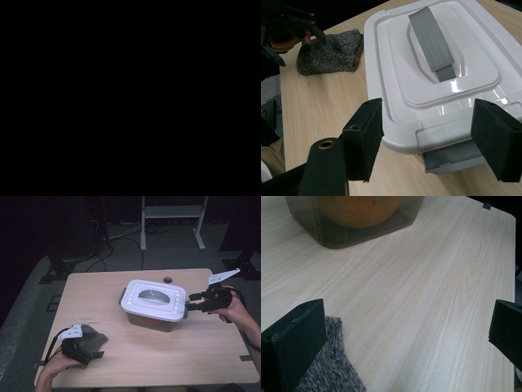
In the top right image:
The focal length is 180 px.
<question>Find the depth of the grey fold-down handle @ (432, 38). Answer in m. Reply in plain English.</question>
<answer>Along the camera's viewing axis, the grey fold-down handle @ (432, 38) is 0.181 meters out.</answer>
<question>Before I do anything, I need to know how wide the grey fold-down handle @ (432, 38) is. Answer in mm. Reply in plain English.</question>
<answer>The width of the grey fold-down handle @ (432, 38) is 25 millimeters.</answer>
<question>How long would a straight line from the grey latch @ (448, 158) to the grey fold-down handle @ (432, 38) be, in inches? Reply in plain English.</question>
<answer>The actual distance between the grey latch @ (448, 158) and the grey fold-down handle @ (432, 38) is close to 4.6 inches.</answer>
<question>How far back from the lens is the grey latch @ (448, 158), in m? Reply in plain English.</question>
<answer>The grey latch @ (448, 158) has a depth from the camera of 0.158 meters.</answer>
